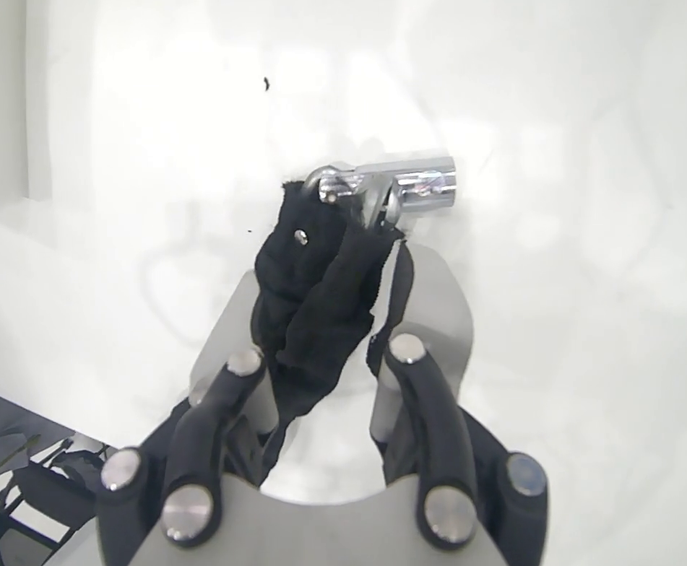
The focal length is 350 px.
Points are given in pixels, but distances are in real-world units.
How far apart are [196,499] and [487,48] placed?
0.148 metres

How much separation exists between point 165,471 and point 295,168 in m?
0.116

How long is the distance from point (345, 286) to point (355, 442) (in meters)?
0.137

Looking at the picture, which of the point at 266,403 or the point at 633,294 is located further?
the point at 633,294

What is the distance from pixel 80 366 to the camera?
0.228 m

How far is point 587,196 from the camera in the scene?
131 millimetres

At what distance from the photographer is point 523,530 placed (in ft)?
0.206

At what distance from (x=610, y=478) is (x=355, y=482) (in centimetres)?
15.2

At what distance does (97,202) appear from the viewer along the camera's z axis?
164 mm

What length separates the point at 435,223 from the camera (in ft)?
0.476

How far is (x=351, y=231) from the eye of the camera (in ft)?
0.403

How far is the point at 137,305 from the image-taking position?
0.193 metres

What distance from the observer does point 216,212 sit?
6.20 inches

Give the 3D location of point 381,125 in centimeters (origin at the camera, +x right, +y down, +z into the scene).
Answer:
(1.5, -5.9, 13.0)

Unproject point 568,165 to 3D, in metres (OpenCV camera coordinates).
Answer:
(0.082, -0.043, 0.127)

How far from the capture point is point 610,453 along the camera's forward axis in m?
0.189

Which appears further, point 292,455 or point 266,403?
point 292,455

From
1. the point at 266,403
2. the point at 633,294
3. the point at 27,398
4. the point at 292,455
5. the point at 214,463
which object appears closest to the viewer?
the point at 214,463

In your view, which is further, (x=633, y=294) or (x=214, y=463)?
(x=633, y=294)

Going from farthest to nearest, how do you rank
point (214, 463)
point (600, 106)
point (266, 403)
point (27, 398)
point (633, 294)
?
point (27, 398)
point (633, 294)
point (600, 106)
point (266, 403)
point (214, 463)

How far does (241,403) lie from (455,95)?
12.1 centimetres

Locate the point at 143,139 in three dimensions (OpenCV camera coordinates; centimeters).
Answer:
(-8.8, -6.4, 14.6)

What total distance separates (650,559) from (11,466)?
1073 millimetres
